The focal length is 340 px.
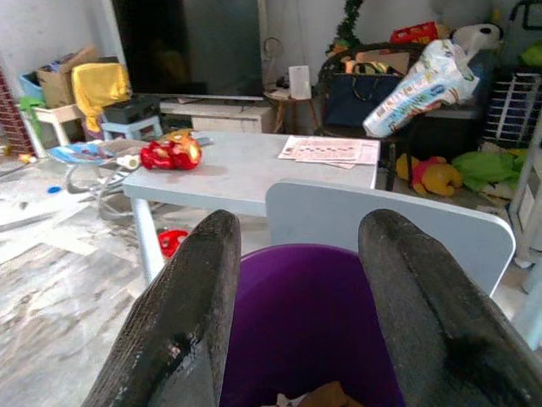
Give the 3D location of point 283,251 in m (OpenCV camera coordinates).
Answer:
(0.017, 0.067, 0.459)

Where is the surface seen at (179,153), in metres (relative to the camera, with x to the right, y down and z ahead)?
(-0.271, -0.140, 1.012)

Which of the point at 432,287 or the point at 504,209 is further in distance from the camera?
the point at 504,209

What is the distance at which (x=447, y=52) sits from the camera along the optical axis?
1.239m

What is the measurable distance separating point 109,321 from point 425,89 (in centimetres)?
137.1

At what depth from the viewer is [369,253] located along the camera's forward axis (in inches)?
3.74

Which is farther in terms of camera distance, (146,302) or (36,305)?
(36,305)

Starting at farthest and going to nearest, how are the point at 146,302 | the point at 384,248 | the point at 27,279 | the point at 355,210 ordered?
1. the point at 27,279
2. the point at 355,210
3. the point at 384,248
4. the point at 146,302

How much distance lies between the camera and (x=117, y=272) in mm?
1338

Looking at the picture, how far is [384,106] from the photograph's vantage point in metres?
1.342

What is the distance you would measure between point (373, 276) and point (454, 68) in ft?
4.482

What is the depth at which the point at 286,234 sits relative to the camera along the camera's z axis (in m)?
0.592

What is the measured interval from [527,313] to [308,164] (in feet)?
2.410

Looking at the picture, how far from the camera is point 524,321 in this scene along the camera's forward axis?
37.54 inches

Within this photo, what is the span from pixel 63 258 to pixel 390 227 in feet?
5.397

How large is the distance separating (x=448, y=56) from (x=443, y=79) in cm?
9.1

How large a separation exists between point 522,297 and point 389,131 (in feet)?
2.431

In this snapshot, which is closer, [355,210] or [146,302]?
[146,302]

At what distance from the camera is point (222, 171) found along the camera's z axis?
1.029 metres

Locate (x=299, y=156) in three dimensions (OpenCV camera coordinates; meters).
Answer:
(0.091, -0.143, 1.096)

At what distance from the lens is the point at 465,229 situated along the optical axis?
45.4 cm

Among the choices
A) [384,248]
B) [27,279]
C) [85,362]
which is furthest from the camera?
[27,279]

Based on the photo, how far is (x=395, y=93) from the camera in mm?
1314
